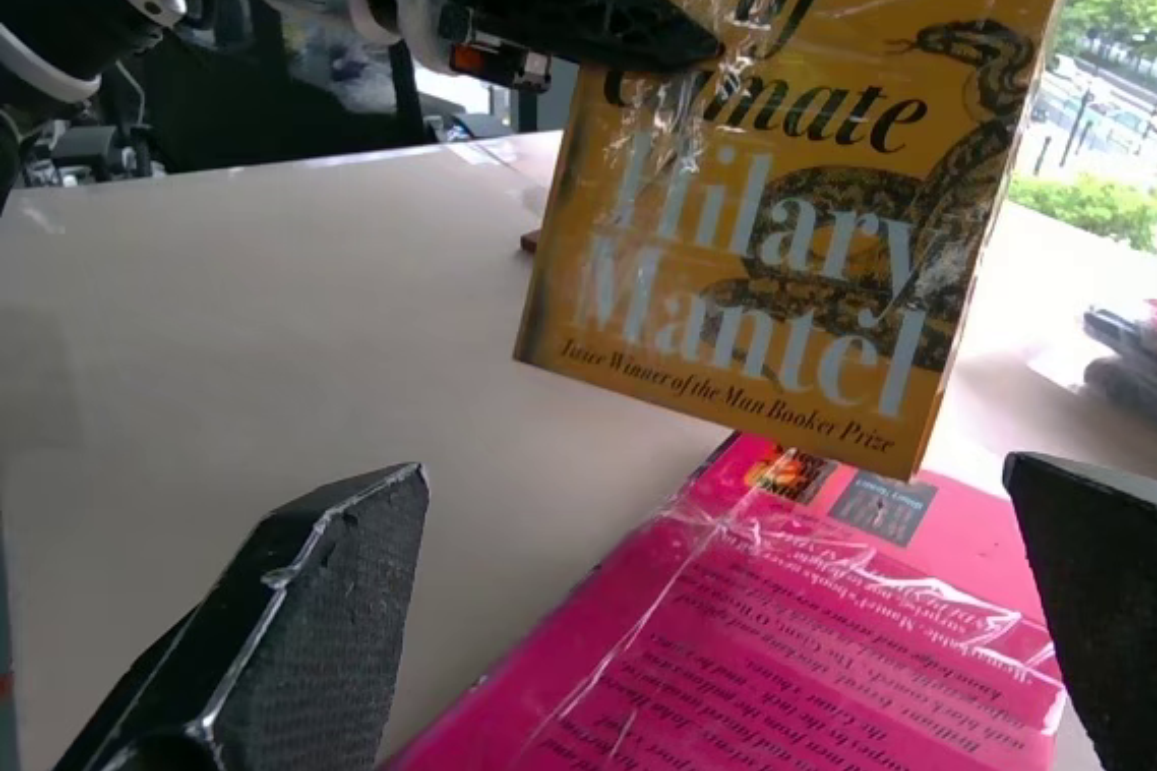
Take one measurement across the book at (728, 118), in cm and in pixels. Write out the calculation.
Actual span ~ 14.7 cm
Edge pixels: (580, 75), (1000, 197)
Apparent span = sqrt((1000 - 580)**2 + (197 - 75)**2) = 437 px
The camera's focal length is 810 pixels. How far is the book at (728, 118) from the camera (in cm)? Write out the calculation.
Depth = focal length * actual span / apparent span = 810 * 14.7 / 437 = 27.2 cm
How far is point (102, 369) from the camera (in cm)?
39.2
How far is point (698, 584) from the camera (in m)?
0.264
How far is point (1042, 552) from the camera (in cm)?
9.2
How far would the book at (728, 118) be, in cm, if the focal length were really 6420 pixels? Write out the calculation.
Depth = focal length * actual span / apparent span = 6420 * 14.7 / 437 = 216.0 cm
